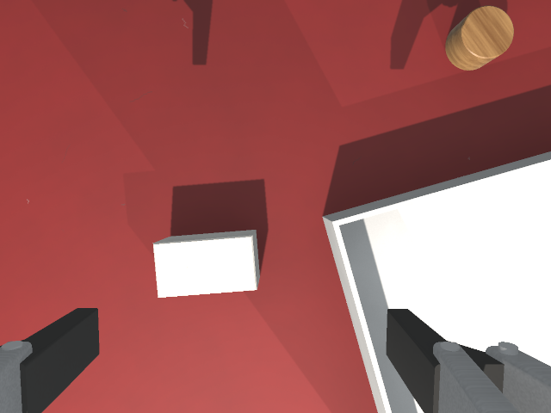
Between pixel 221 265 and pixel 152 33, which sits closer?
pixel 221 265

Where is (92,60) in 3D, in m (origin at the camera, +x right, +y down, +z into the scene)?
(-0.127, -0.101, 0.265)

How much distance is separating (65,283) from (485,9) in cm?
33.3

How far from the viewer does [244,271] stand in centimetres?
23.1

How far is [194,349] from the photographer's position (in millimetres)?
271

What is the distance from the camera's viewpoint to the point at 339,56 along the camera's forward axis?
263 millimetres

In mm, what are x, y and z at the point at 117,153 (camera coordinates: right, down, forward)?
(-111, -37, 267)

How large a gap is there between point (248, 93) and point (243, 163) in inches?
1.93

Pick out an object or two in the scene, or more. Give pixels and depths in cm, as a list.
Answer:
- cylinder (479,38): 23.8 cm
- block (207,263): 23.1 cm

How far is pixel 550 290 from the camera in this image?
0.867 feet

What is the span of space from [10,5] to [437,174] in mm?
318

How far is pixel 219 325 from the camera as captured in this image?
27.0 cm

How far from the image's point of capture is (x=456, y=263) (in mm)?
264

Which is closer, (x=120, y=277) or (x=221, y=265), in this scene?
(x=221, y=265)

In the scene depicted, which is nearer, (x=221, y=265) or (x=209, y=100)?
(x=221, y=265)

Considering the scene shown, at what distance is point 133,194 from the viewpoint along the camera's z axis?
268 millimetres

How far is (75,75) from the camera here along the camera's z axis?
0.869 feet

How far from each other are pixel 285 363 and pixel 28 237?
0.663 ft
